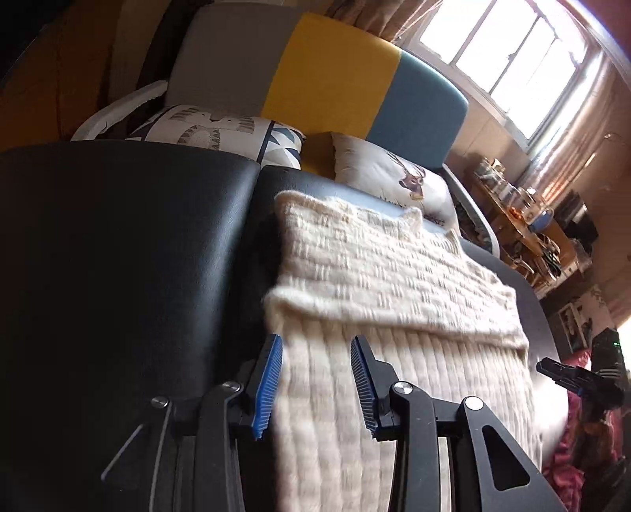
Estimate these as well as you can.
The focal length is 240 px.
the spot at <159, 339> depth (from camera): 156 millimeters
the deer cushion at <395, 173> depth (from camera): 684 millimeters
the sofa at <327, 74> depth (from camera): 588 millimeters
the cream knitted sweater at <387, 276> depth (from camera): 230 millimeters
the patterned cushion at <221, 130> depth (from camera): 502 millimeters
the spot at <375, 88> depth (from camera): 628 millimeters
